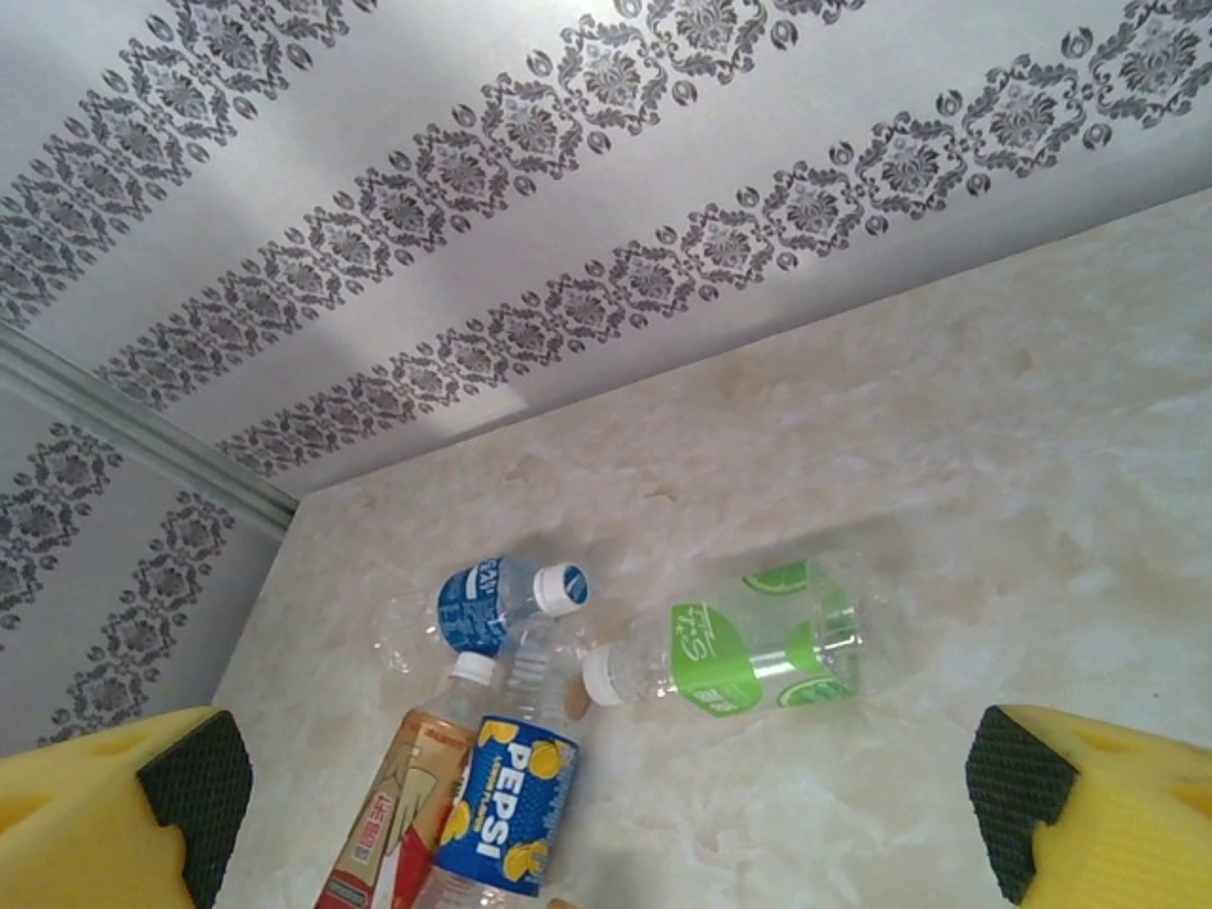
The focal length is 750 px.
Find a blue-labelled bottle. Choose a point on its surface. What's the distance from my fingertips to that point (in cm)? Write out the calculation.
Where the fingertips would meet: pixel (611, 743), depth ≈ 9.3 cm
Blue-labelled bottle: pixel (495, 595), depth ≈ 46.3 cm
Ahead = object depth - fingertip depth = 46.3 - 9.3 = 37.0 cm
Right of the fingertips ≈ -7.0 cm
Down from the fingertips ≈ 4.7 cm
Total distance = √(ahead² + right² + down²) = √(37.0² + (-7.0)² + 4.7²) = 37.9 cm
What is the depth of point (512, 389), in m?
0.648
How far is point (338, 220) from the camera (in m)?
0.525
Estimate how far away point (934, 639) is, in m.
0.345
